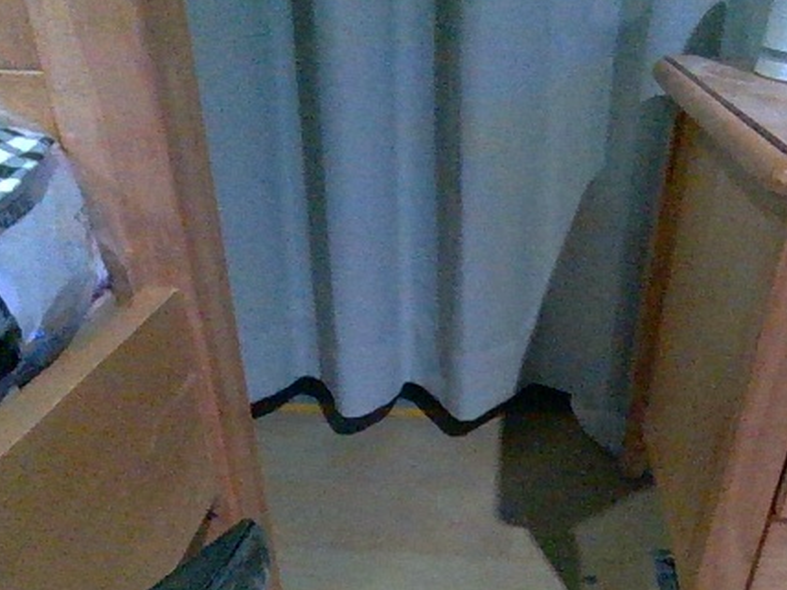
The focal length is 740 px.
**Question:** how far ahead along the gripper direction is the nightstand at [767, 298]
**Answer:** 31.0 centimetres

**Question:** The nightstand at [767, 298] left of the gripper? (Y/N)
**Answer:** N

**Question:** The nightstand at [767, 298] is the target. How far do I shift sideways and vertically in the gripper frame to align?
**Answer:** 14.8 centimetres right, 8.9 centimetres down

